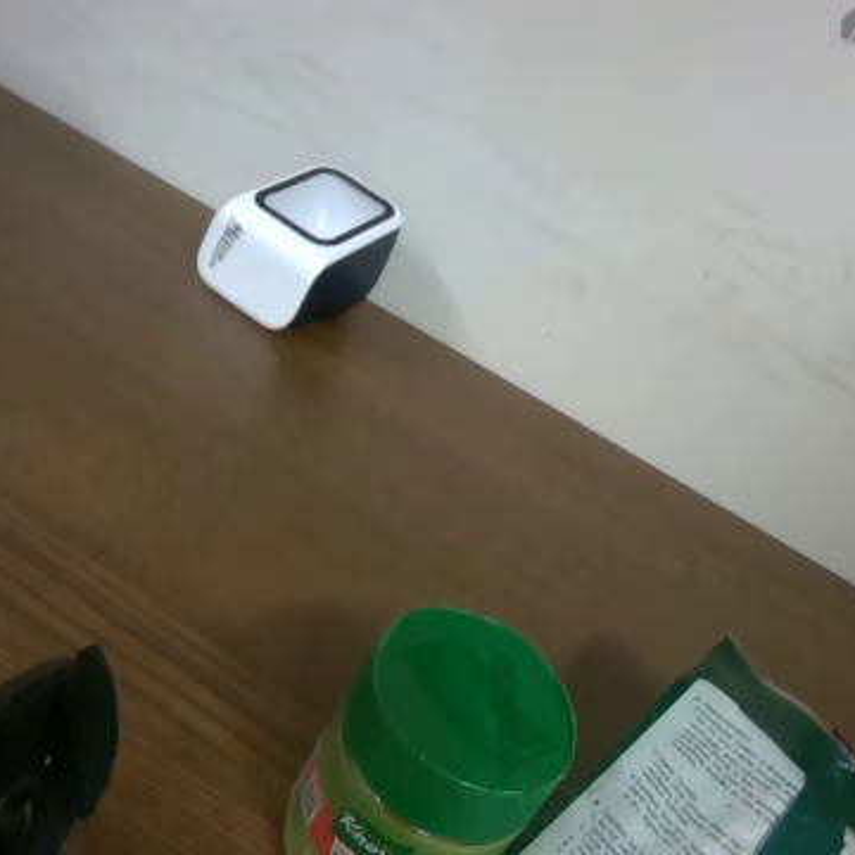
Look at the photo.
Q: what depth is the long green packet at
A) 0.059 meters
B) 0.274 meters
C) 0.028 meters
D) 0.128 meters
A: B
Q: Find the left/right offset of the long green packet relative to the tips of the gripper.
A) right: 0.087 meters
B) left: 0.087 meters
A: A
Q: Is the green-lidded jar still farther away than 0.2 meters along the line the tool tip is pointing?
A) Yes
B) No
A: B
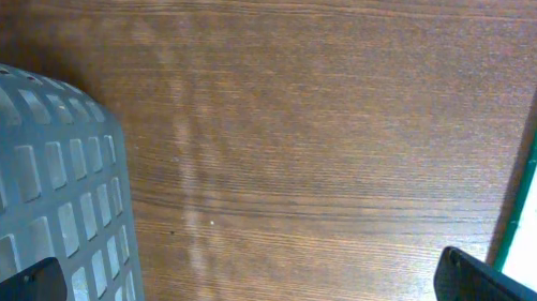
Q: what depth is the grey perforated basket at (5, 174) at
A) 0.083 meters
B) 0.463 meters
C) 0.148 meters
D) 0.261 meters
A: C
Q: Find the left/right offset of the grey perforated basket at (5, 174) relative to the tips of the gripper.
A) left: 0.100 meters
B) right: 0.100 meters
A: A
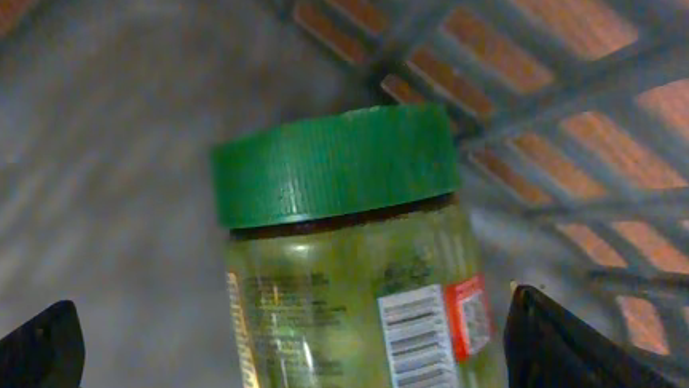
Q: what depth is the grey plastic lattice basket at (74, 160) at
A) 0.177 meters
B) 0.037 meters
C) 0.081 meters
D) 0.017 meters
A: A
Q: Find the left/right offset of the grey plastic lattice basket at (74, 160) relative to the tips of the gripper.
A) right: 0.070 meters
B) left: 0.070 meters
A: B
